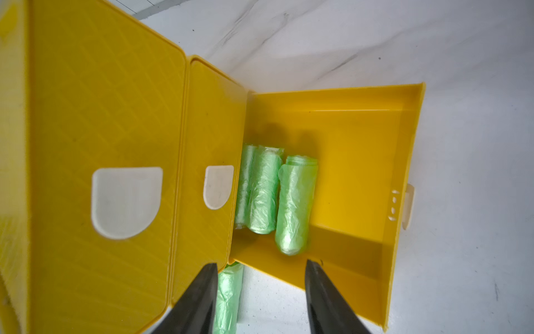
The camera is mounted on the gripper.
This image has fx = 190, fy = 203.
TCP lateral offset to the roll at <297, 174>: 38 millimeters to the right
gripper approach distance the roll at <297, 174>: 114 millimeters
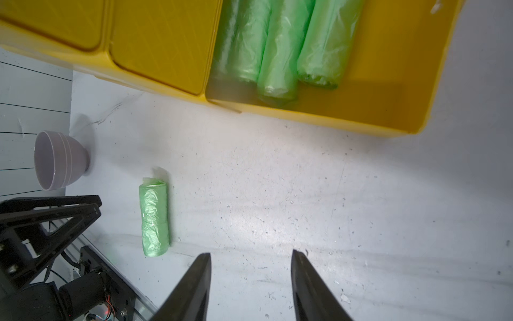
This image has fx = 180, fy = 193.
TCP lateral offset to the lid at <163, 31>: 56 millimeters to the left
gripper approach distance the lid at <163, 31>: 72 millimeters
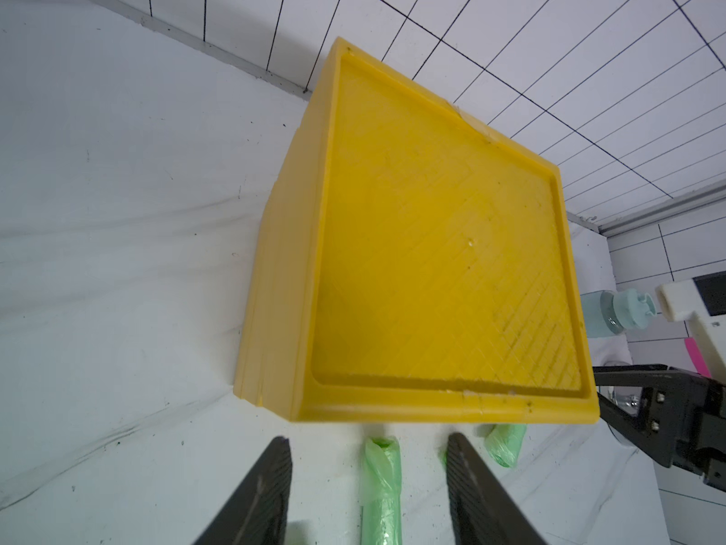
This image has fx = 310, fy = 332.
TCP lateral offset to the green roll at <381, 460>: 21 millimeters to the right
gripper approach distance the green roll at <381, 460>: 140 millimeters
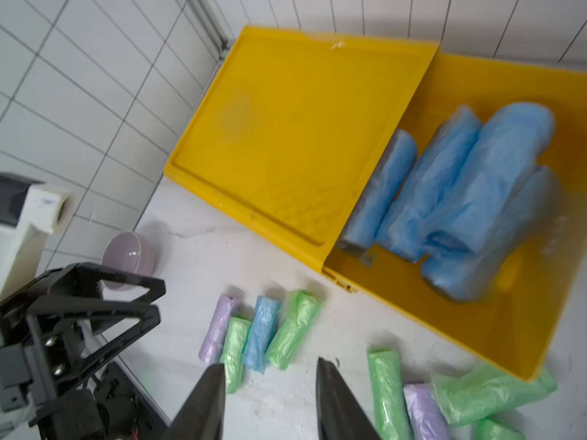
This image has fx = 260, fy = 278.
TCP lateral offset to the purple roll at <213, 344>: 94 millimeters to the left
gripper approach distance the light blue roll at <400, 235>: 115 millimeters
